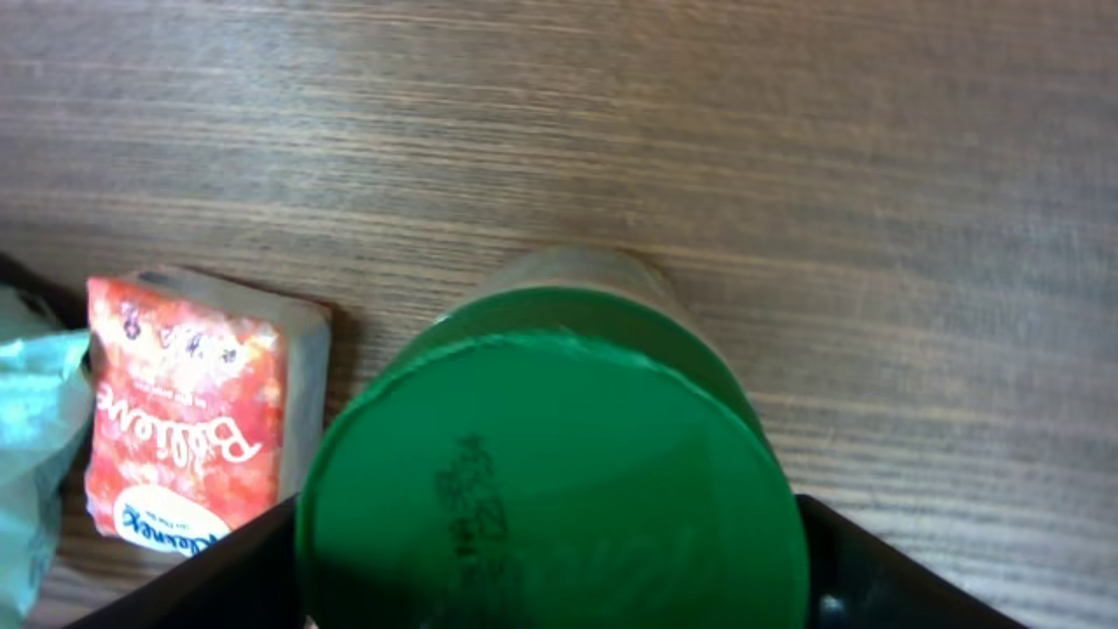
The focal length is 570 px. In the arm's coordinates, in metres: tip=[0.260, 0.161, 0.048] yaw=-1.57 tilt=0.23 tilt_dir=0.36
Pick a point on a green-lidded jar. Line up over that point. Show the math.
Green-lidded jar: pixel (545, 491)
Where the gripper would land: (552, 521)
Gap right in the image ≈ 0.001 m
Gap up in the image ≈ 0.019 m
Image right, in the arm's axes = (cos(yaw), sin(yaw)) = (cos(-1.57), sin(-1.57)) = (0.001, -1.000)
Image up, in the arm's axes = (-sin(yaw), cos(yaw)) = (1.000, 0.001)
Move = gap right × image right + gap up × image up = 0.001 × (0.001, -1.000) + 0.019 × (1.000, 0.001) = (0.019, -0.001) m
Goal = tip + move = (0.260, 0.161) + (0.019, -0.001) = (0.279, 0.160) m
Length of the move = √(0.019² + (-0.001)²) = 0.019 m
Lined up to begin with (within 0.02 m)? 0.019 < 0.02, so yes
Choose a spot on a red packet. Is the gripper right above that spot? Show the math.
Red packet: pixel (212, 348)
Where the gripper would land: (552, 521)
Gap right in the image ≈ -0.083 m
Gap up in the image ≈ 0.018 m
Image right, in the arm's axes = (cos(yaw), sin(yaw)) = (cos(-1.57), sin(-1.57)) = (0.001, -1.000)
Image up, in the arm's axes = (-sin(yaw), cos(yaw)) = (1.000, 0.001)
Move = gap right × image right + gap up × image up = -0.083 × (0.001, -1.000) + 0.018 × (1.000, 0.001) = (0.018, 0.083) m
Goal = tip + move = (0.260, 0.161) + (0.018, 0.083) = (0.278, 0.244) m
Length of the move = √(0.018² + 0.083²) = 0.085 m
Lined up (within 0.02 m)? 0.085 ≥ 0.02, so no
